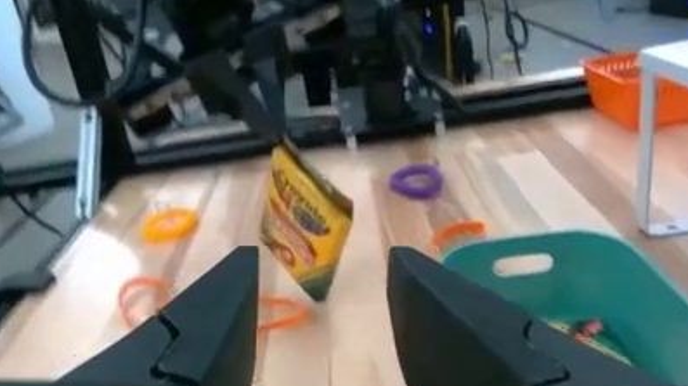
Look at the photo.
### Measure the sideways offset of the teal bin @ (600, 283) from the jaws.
Right: 17.5 cm.

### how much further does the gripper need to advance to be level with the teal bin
18.0 cm.

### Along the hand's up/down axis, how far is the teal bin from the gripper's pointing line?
Down: 11.3 cm.

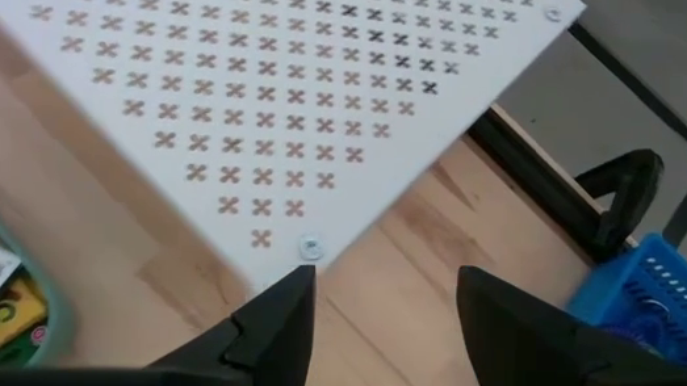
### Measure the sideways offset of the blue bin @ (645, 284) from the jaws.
Right: 21.1 cm.

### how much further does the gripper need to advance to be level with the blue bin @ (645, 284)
18.2 cm.

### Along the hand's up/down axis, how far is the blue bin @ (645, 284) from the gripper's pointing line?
Down: 10.7 cm.

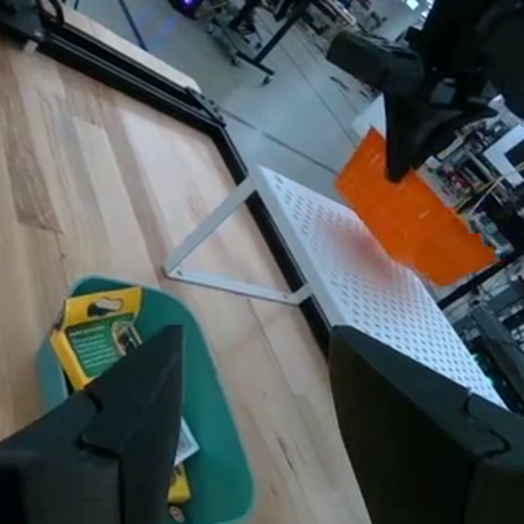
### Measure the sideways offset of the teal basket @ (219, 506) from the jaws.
Left: 0.4 cm.

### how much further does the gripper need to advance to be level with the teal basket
14.5 cm.

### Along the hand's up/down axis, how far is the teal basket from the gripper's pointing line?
Down: 19.2 cm.

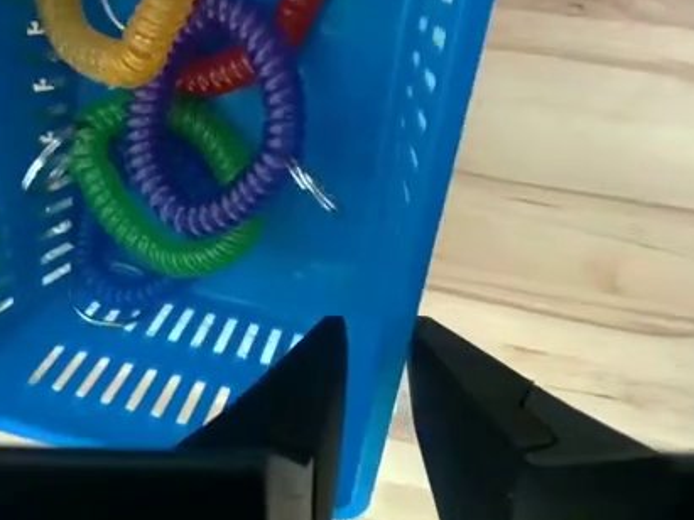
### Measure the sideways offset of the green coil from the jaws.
Left: 5.9 cm.

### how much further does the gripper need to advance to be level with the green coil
7.3 cm.

